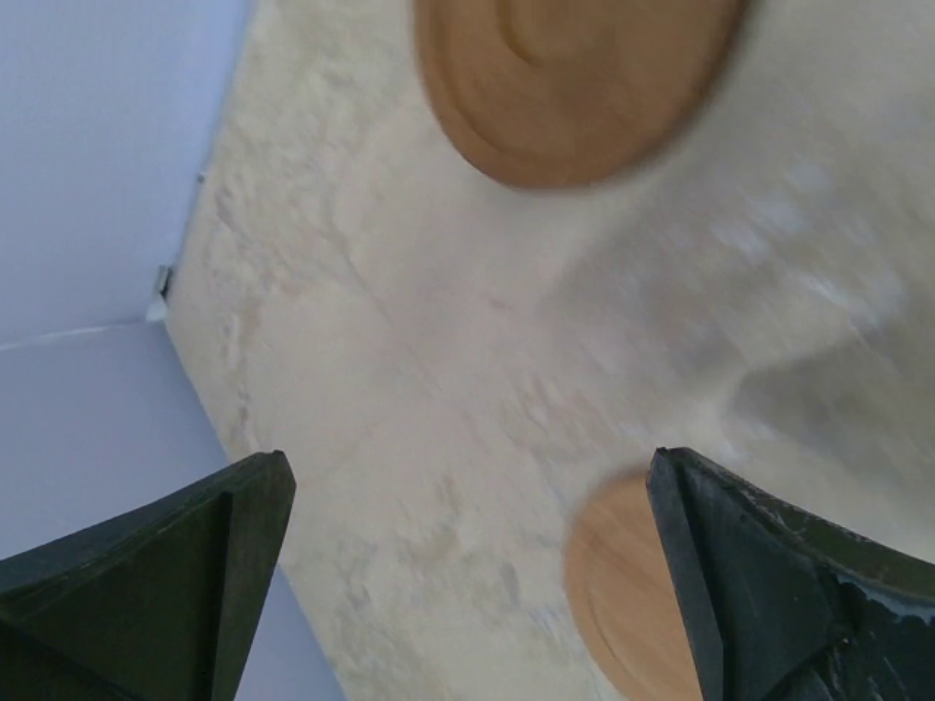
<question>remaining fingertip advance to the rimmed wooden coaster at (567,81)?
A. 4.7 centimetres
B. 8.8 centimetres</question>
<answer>B. 8.8 centimetres</answer>
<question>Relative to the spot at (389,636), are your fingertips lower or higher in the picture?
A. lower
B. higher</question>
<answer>B. higher</answer>
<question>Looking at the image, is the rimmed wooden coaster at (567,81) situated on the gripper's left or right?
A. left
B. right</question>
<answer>B. right</answer>
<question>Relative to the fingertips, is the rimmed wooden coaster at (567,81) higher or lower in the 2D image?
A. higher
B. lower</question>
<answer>A. higher</answer>
